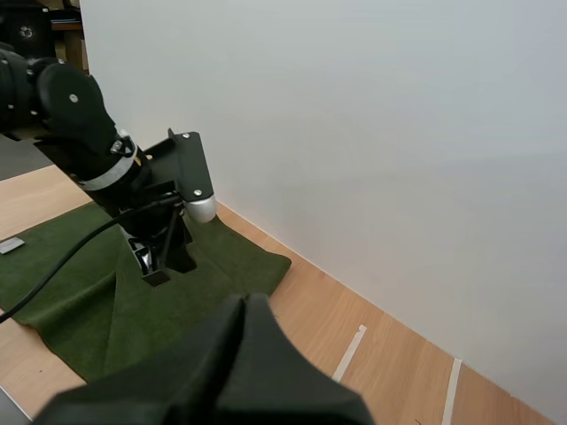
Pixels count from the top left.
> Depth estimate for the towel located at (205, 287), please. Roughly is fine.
56 centimetres
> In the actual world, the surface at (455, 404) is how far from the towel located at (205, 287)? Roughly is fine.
43 centimetres
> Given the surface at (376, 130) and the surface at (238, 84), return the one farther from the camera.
The surface at (238, 84)
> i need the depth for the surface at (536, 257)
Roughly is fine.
45 centimetres
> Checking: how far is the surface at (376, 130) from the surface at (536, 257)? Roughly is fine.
27 centimetres
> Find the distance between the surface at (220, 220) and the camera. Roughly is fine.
69 centimetres
